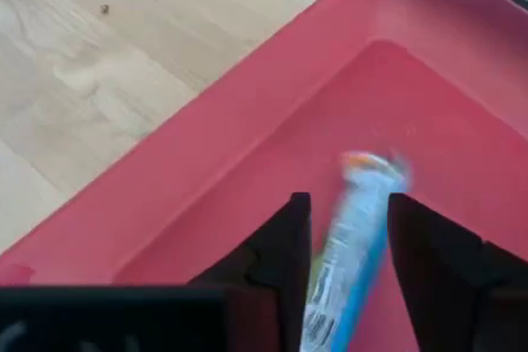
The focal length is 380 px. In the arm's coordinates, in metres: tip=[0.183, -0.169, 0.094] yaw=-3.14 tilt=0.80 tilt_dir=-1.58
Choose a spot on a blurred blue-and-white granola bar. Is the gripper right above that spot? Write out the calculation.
Blurred blue-and-white granola bar: at (353, 222)
Spot straight below the gripper: (334, 250)
Error right in the image ≈ 0.009 m
Error up in the image ≈ 0.012 m
Image right, in the arm's axes = (cos(yaw), sin(yaw)) = (cos(-3.14), sin(-3.14)) = (-1.000, -0.002)
Image up, in the arm's axes = (-sin(yaw), cos(yaw)) = (0.002, -1.000)
Move = error right · image right + error up · image up = 0.009 · (-1.000, -0.002) + 0.012 · (0.002, -1.000) = (-0.009, -0.012) m
New position = tip + move = (0.183, -0.169) + (-0.009, -0.012) = (0.174, -0.181) m
Length of the move = √((-0.009)² + (-0.012)²) = 0.015 m
Lined up (within 0.02 m)? 0.015 < 0.02, so yes
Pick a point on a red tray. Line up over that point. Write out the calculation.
Red tray: at (488, 153)
Spot straight below the gripper: (334, 250)
Error right in the image ≈ 0.097 m
Error up in the image ≈ 0.063 m
Image right, in the arm's axes = (cos(yaw), sin(yaw)) = (cos(-3.14), sin(-3.14)) = (-1.000, -0.002)
Image up, in the arm's axes = (-sin(yaw), cos(yaw)) = (0.002, -1.000)
Move = error right · image right + error up · image up = 0.097 · (-1.000, -0.002) + 0.063 · (0.002, -1.000) = (-0.097, -0.063) m
New position = tip + move = (0.183, -0.169) + (-0.097, -0.063) = (0.086, -0.232) m
Length of the move = √((-0.097)² + (-0.063)²) = 0.116 m
Already lined up (within 0.02 m)? 0.116 ≥ 0.02, so no
